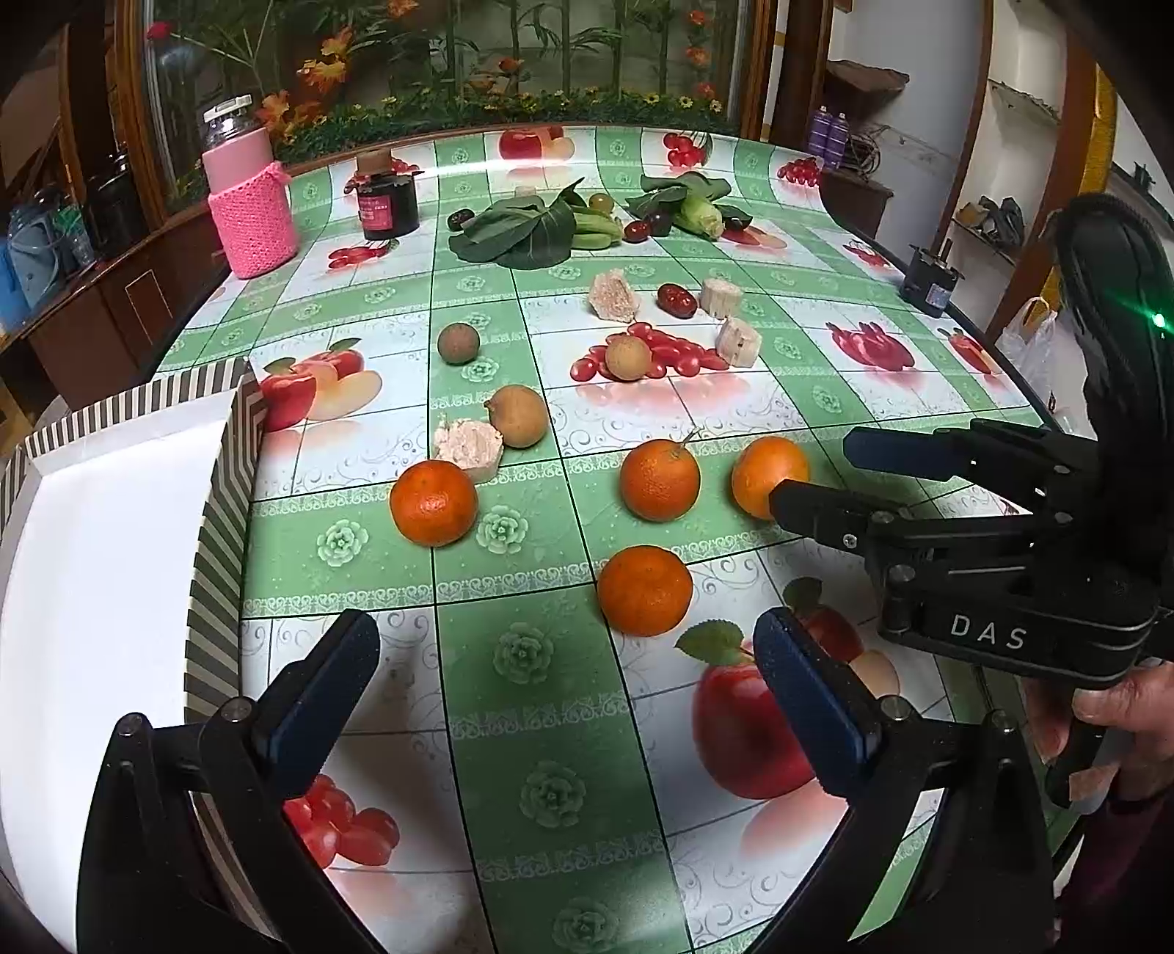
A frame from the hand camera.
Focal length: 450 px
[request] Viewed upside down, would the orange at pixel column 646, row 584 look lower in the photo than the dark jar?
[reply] no
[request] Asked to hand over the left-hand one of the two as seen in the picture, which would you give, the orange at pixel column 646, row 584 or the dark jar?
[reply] the dark jar
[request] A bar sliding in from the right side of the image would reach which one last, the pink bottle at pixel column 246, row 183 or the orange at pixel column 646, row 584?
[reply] the pink bottle
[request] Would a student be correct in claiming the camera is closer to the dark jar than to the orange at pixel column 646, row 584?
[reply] no
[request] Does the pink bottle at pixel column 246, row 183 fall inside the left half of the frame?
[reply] yes
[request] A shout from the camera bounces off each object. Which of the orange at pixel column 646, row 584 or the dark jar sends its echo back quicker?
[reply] the orange
